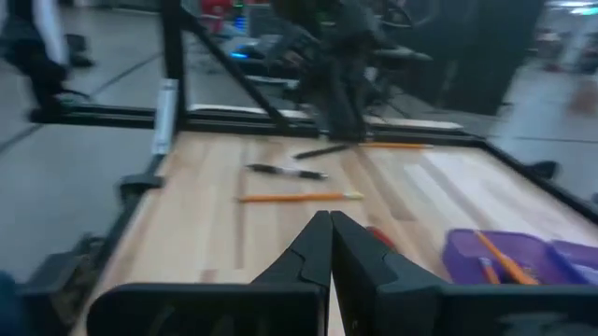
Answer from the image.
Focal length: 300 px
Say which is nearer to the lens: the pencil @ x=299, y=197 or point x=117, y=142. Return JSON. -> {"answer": "pencil @ x=299, y=197"}
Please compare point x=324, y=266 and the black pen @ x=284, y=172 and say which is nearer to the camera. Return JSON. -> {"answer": "point x=324, y=266"}
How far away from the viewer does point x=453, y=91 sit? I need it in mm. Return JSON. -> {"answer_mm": 3657}
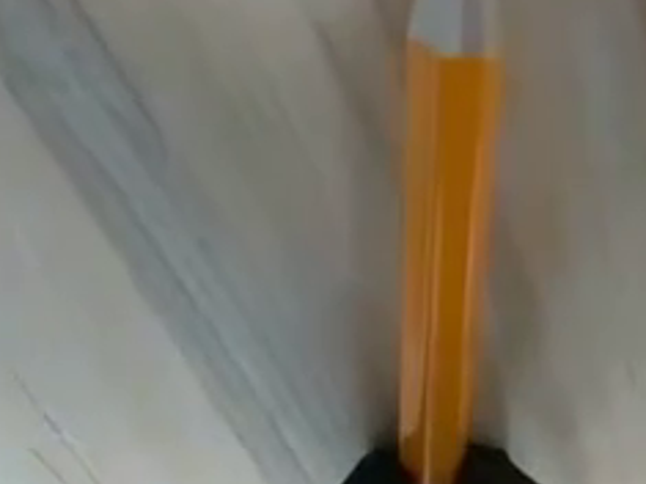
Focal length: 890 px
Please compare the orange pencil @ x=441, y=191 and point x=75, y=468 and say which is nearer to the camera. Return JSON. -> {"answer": "orange pencil @ x=441, y=191"}
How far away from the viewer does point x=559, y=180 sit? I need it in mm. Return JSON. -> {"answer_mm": 76}
